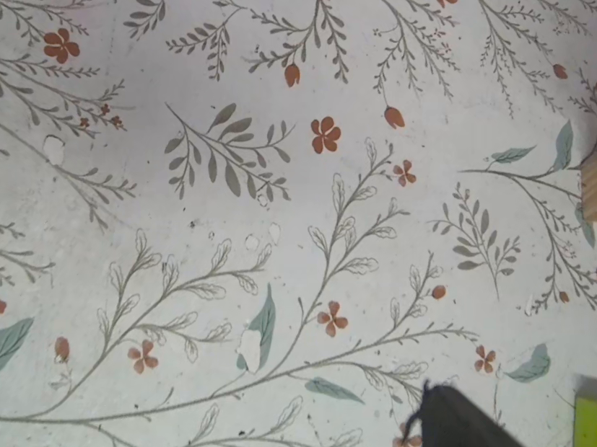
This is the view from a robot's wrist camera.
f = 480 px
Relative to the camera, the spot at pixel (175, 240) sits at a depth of 21.0 centimeters.
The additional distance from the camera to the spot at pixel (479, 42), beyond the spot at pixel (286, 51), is 4.7 centimeters.
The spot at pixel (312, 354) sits 23.8 centimeters from the camera.
